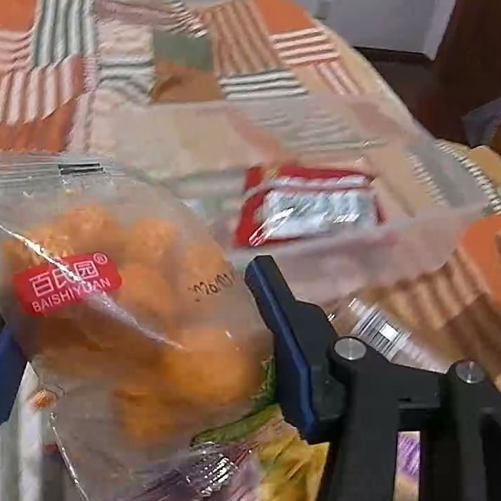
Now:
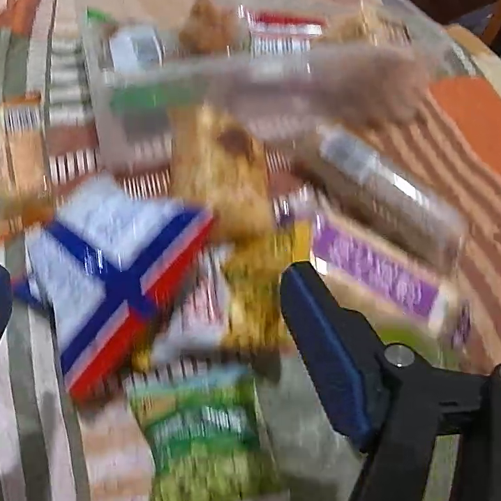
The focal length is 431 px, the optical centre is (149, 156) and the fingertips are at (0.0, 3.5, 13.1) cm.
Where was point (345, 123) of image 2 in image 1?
[378, 288]
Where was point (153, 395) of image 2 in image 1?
out of view
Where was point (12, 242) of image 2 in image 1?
[46, 401]
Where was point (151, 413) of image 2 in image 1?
out of view
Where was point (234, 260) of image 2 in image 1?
[267, 447]
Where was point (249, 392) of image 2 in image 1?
out of view
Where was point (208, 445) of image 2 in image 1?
out of view
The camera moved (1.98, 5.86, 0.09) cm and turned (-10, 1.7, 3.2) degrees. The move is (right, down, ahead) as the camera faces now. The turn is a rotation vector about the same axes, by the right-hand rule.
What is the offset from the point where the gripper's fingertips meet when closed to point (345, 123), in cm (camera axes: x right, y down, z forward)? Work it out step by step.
In image 1: (378, 288)
Lens distortion: too large to triangulate
Depth by eye ≈ 28.8 cm
Right of the camera ≈ 14.1 cm
Down from the camera ≈ -2.4 cm
Offset = (right, down, depth) - fingertips = (14.1, -2.4, 28.8) - (0.0, 3.5, 13.1) = (14.1, -5.9, 15.7) cm
Would the fingertips close on that exact spot? no
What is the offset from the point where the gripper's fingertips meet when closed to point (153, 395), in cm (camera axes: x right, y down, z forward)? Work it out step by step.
In image 1: out of view, so can't triangulate
Depth by eye ≈ 17.6 cm
Right of the camera ≈ 0.2 cm
Down from the camera ≈ 11.0 cm
Offset = (right, down, depth) - fingertips = (0.2, 11.0, 17.6) - (0.0, 3.5, 13.1) = (0.2, 7.5, 4.5) cm
Would the fingertips close on that exact spot? no
